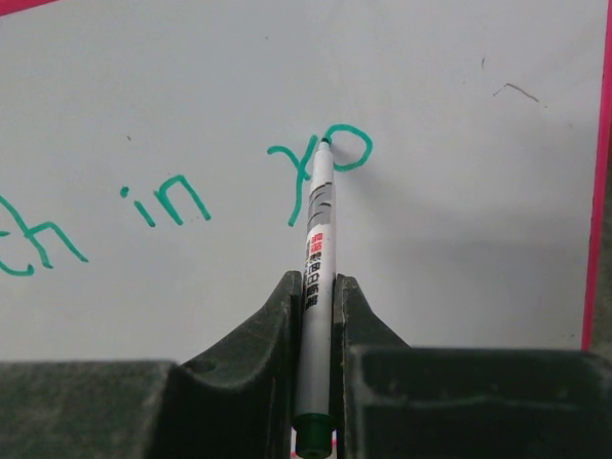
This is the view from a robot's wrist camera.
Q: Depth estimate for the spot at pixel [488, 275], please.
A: 9.5 inches
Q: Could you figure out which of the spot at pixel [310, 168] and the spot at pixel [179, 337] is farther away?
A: The spot at pixel [179, 337]
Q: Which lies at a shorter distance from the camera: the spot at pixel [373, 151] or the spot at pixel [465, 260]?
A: The spot at pixel [373, 151]
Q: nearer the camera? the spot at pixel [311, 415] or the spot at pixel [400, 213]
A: The spot at pixel [311, 415]
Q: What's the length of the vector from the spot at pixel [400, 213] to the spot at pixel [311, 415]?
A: 5.5 inches
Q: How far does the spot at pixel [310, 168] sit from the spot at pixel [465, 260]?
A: 4.0 inches
